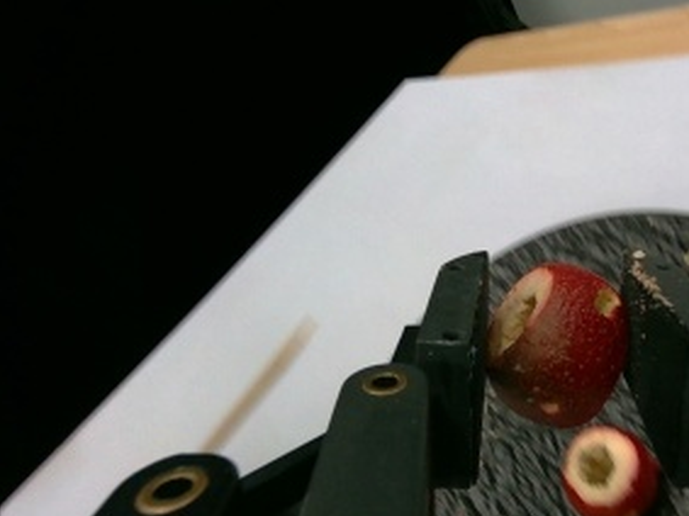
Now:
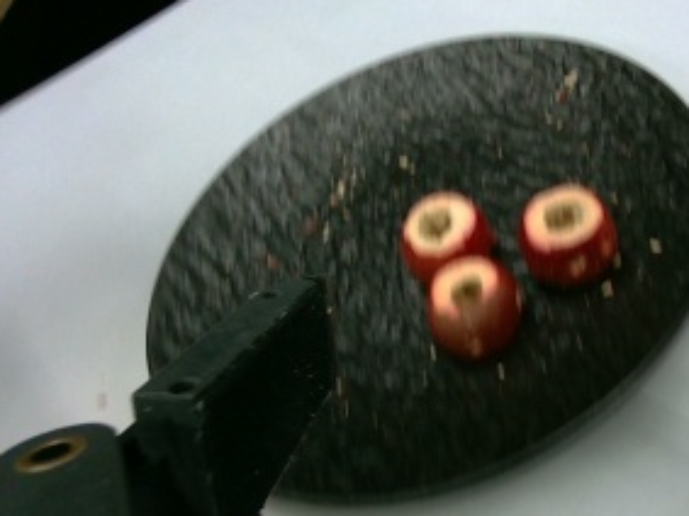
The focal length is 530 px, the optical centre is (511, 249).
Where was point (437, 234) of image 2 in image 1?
[599, 473]
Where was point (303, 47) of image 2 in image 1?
[411, 235]
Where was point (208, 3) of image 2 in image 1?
[320, 199]
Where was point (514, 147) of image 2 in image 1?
hidden
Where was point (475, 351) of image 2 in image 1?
out of view
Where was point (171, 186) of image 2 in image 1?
[323, 402]
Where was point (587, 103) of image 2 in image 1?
out of view
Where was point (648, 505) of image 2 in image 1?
out of view
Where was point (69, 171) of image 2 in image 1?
[236, 392]
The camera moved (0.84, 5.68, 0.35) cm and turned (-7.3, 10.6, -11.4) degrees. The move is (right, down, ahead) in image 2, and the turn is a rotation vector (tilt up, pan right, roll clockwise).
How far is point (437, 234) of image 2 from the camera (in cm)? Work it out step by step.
Same point in image 1: (599, 473)
Lens distortion: small
With the camera's turn undone = (599, 473) rotated by (7.3, -10.6, 11.4) degrees = (462, 399)
Disparity in y = 399 − 234 = 165 px
Pixels from centre = 399 − 249 = 150 px
Depth = (focal length × move down − pixels from centre × move ahead) / disparity = (530 × 5.68 − 150 × 0.35) / 165 = (3010.4 − 52.5) / 165 = 2957.9 / 165 = 17.9 cm
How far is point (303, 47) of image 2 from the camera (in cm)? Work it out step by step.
Same point in image 1: (411, 235)
Lens distortion: small
With the camera's turn undone = (411, 235) rotated by (7.3, -10.6, 11.4) degrees = (315, 133)
Disparity in y = 133 − 47 = 86 px
Pixels from centre = 133 − 249 = -116 px
Depth = (focal length × move down − pixels from centre × move ahead) / disparity = (530 × 5.68 − (-116) × 0.35) / 86 = (3010.4 − (-40.6)) / 86 = 3051 / 86 = 35.5 cm
